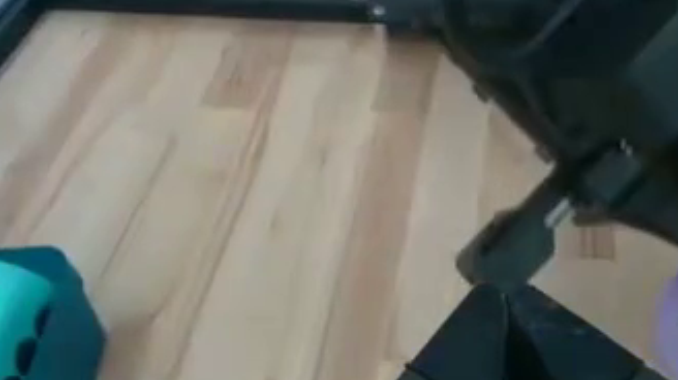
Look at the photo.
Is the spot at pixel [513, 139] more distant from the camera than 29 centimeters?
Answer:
Yes.
